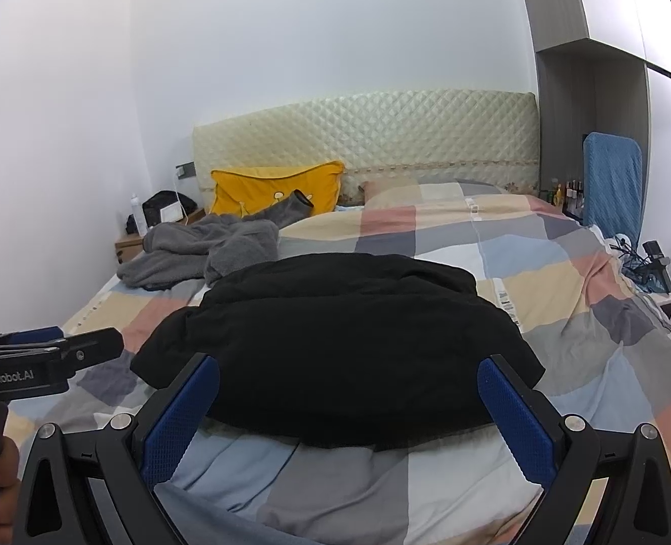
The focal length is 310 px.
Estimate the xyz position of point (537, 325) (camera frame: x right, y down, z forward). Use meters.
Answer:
(0.368, 0.100, 0.474)

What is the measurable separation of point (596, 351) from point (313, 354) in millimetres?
490

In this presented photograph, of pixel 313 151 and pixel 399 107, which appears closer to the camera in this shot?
pixel 399 107

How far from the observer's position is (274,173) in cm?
134.0

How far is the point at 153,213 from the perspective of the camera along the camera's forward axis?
1.510 metres

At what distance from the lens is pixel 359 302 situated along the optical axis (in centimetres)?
38.4

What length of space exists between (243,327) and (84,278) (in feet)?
4.627

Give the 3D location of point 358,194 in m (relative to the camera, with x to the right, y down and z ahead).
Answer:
(0.105, -0.361, 1.400)

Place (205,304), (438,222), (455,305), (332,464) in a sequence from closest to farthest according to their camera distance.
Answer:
(332,464), (455,305), (205,304), (438,222)

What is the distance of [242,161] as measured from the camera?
1415 millimetres

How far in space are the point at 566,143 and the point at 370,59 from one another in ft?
3.474

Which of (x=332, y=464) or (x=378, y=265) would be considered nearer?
(x=332, y=464)

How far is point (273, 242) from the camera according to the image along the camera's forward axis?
0.919m

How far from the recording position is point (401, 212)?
3.347 ft

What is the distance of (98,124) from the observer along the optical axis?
46.55 inches

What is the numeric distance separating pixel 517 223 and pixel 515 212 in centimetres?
11.1

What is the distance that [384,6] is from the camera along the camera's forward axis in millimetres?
1050

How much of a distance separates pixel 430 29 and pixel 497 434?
1567 millimetres

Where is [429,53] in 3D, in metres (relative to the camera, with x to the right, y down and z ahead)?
(0.433, -1.026, 1.134)

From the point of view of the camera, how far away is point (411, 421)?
308mm

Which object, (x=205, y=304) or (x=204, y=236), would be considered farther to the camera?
(x=204, y=236)

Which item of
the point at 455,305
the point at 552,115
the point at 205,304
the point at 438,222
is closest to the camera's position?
the point at 455,305

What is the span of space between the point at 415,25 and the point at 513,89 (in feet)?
1.855
